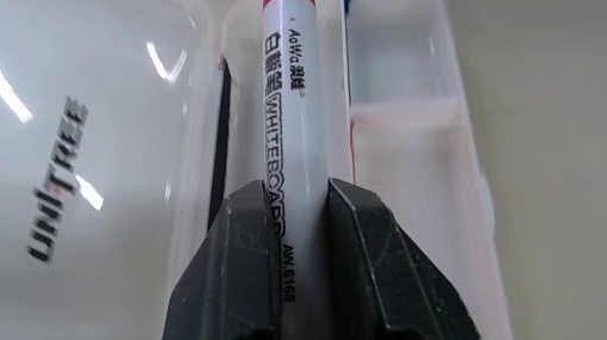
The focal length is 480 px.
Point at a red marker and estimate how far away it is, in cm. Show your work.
Location: (295, 142)
Endpoints: (265, 182), (326, 180)
Span in the image = √((326 - 265)² + (182 - 180)²) = 61 px
Real span ≈ 1.2 cm
Depth = focal length × real span / span in the image = 480 × 1.2 / 61 = 9.4 cm
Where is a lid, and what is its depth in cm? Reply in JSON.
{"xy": [46, 147], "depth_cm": 14.4}
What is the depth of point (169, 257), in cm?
16.2
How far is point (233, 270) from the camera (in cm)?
6.7
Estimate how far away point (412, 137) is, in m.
0.16
